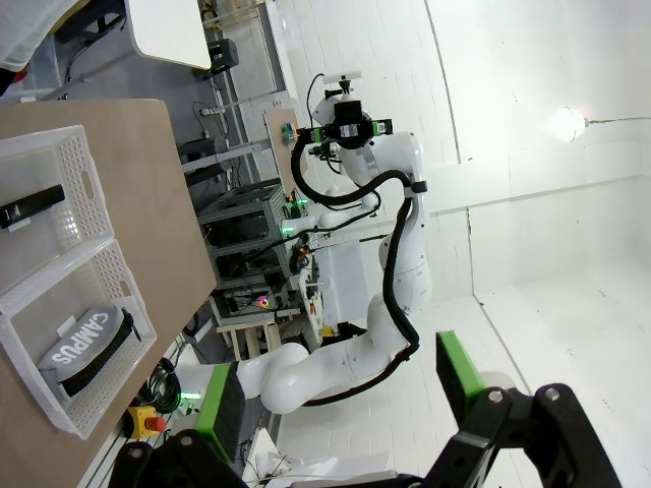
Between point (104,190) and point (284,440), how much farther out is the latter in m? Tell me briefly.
Point (284,440) is more remote from the camera than point (104,190) by 2.38 metres.
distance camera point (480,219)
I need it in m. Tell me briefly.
The camera sees point (480,219) at a depth of 4.09 metres.
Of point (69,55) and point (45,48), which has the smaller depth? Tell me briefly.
Depth-wise, of point (69,55) and point (45,48), the nearer is point (45,48).
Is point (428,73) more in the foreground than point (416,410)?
no
